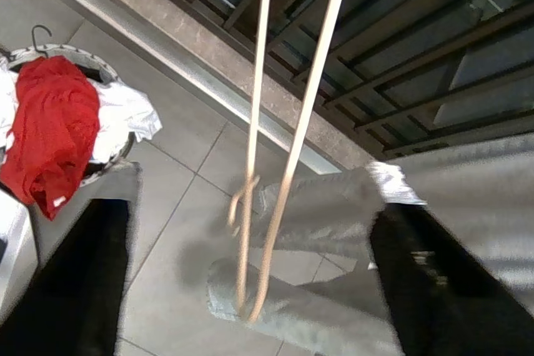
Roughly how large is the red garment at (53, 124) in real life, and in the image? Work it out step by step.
Actual size ≈ 39.0 cm
Edge pixels: (39, 206), (66, 59)
Size in pixels = √((66 − 39)² + (206 − 59)²) = 149 px
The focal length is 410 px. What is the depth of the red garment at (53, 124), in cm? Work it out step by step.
Distance = focal length × actual size / size in pixels = 410 × 39.0 / 149 = 107.3 cm
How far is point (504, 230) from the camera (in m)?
0.434
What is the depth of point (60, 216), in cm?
134.3
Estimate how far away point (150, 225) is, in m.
1.469
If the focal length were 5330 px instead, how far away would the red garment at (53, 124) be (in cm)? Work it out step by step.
Distance = focal length × actual size / size in pixels = 5330 × 39.0 / 149 = 1395.1 cm
